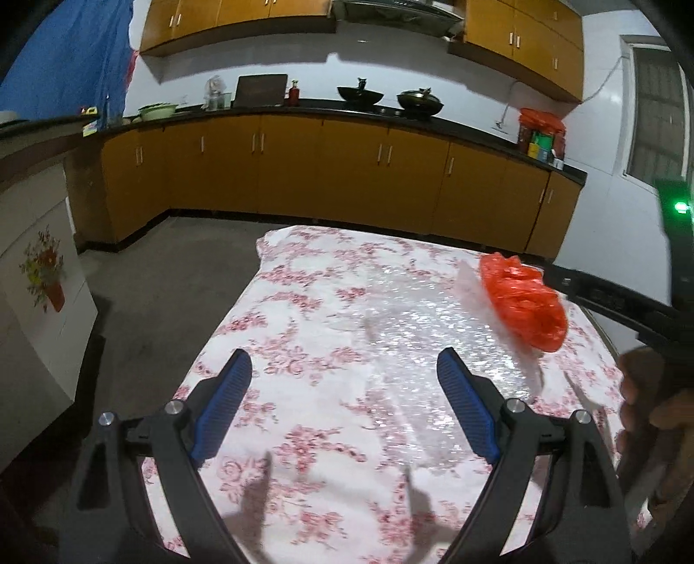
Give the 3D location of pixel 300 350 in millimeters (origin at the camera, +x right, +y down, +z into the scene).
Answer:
(-42, 62, 240)

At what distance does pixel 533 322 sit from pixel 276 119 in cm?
159.3

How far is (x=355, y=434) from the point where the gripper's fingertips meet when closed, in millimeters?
89

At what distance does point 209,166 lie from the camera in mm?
1447

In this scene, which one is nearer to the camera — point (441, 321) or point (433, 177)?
point (441, 321)

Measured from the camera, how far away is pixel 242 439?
160 millimetres

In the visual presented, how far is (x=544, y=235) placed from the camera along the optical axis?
1.582 m

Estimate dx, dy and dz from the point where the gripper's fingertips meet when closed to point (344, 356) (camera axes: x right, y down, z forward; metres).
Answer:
(-0.001, 0.032, 0.110)

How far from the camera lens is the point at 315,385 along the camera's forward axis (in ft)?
0.688

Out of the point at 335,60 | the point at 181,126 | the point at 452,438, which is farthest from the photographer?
the point at 335,60

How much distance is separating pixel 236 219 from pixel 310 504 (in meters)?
1.875

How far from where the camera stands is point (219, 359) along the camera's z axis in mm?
217

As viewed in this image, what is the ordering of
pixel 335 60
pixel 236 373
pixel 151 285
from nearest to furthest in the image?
1. pixel 236 373
2. pixel 151 285
3. pixel 335 60

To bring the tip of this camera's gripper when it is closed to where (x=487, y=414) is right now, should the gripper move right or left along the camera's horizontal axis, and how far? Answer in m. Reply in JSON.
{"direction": "right", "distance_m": 0.045}

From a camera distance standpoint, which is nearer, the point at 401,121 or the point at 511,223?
the point at 401,121

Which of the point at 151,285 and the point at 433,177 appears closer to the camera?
the point at 151,285

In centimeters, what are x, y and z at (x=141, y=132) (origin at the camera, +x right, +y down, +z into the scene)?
(-128.5, -94.9, 108.7)

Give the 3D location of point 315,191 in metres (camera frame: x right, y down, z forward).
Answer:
(-0.191, -0.559, 1.550)

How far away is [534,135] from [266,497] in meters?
2.493

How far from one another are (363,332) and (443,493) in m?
0.172

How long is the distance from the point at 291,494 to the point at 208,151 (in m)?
1.810

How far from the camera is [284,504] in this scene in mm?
126

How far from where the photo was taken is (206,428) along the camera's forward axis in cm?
6.4

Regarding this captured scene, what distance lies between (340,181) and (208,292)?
3.177 ft

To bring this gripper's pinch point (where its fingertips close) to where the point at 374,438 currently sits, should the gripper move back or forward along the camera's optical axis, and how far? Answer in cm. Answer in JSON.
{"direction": "forward", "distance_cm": 4.3}

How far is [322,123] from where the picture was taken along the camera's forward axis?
131.8 centimetres

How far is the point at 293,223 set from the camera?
5.589 ft
